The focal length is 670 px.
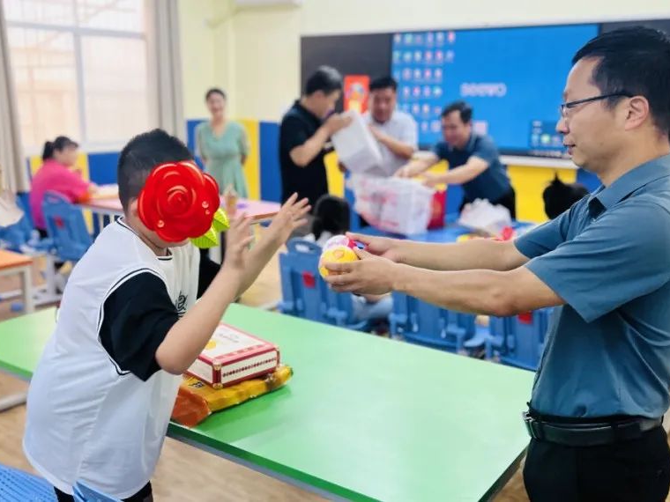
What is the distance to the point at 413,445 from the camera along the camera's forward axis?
54.3 inches

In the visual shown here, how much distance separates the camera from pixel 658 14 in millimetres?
4839

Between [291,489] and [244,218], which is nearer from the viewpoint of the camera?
[244,218]

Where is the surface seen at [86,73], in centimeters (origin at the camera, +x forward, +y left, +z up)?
(648, 241, 172)

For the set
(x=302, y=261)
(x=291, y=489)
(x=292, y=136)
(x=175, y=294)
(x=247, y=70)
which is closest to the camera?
(x=175, y=294)

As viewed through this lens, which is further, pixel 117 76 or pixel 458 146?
pixel 117 76

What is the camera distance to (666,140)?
115 cm

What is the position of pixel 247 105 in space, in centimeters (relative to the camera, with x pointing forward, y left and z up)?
(742, 97, 161)

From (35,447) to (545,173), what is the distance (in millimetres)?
4764

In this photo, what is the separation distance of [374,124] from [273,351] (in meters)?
2.76

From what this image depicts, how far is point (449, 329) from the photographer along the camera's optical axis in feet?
9.39

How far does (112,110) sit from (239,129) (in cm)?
149

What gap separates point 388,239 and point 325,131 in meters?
2.16

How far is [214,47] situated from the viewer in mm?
7403

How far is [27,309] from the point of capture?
3.16 metres

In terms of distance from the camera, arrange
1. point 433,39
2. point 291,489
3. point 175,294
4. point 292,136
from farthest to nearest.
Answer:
point 433,39 > point 292,136 > point 291,489 > point 175,294

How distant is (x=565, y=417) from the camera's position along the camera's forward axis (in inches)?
46.7

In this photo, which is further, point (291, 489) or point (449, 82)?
point (449, 82)

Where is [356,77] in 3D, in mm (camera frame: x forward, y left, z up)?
(6355, -203, 1638)

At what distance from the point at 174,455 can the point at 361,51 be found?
15.2ft

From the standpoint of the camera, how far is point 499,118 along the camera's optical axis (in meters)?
5.60

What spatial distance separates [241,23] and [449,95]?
273 cm

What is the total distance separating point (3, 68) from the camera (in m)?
5.49
